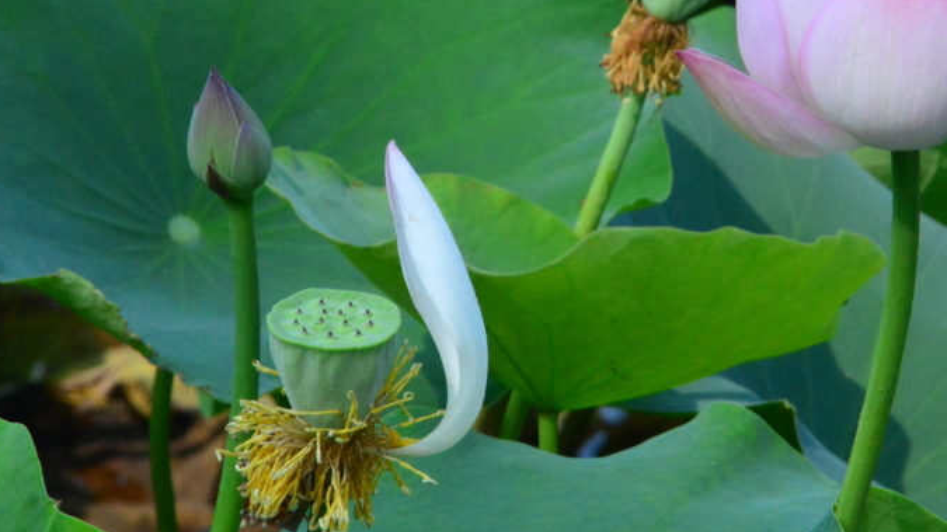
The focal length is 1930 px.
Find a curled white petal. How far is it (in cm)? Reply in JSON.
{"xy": [439, 303], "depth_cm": 68.4}
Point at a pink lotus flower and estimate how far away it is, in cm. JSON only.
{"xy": [883, 25], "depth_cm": 74.8}
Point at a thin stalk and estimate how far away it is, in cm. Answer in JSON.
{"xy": [881, 371], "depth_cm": 81.4}
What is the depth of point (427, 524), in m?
0.976
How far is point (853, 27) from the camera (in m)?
0.754
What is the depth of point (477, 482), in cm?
99.5
